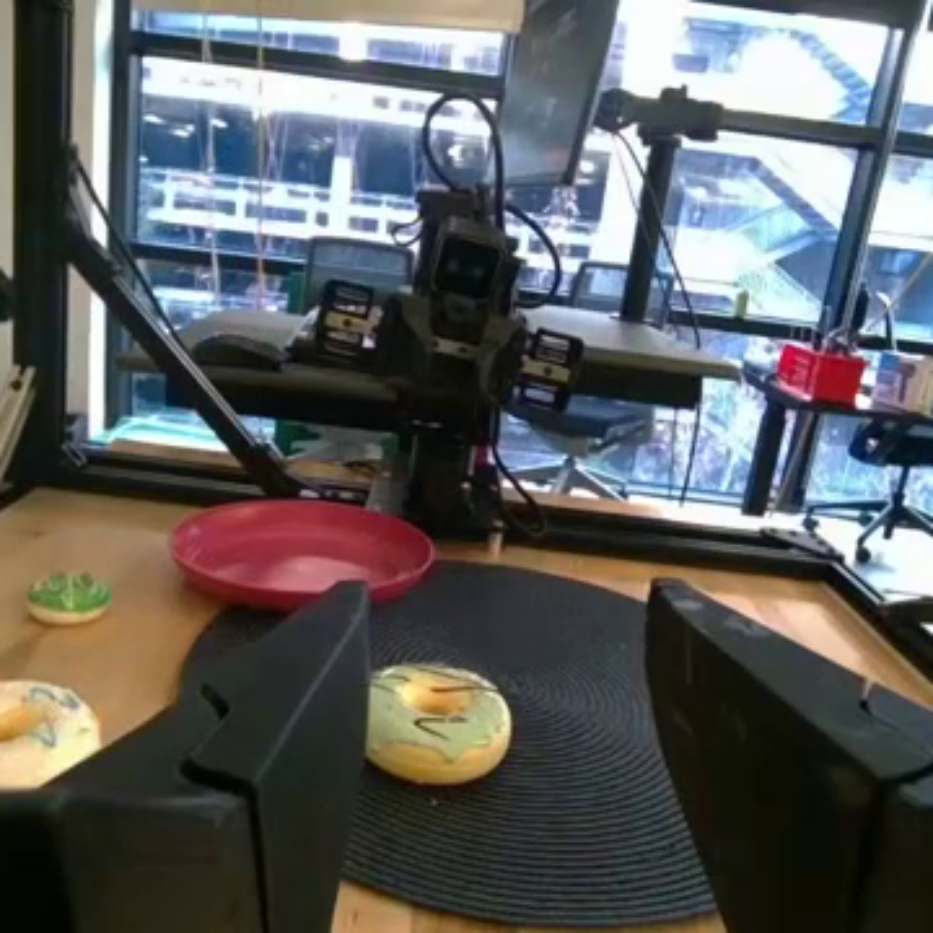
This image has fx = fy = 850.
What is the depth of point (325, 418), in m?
0.906
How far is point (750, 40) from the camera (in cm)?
319.2
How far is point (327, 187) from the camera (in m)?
3.318
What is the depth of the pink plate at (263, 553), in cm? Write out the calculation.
Physical span ≈ 19.1 cm
Opposite edges: (174, 554), (434, 554)
Apparent span = 434 - 174 = 260 px
Depth = focal length * physical span / apparent span = 850 * 19.1 / 260 = 62.4 cm
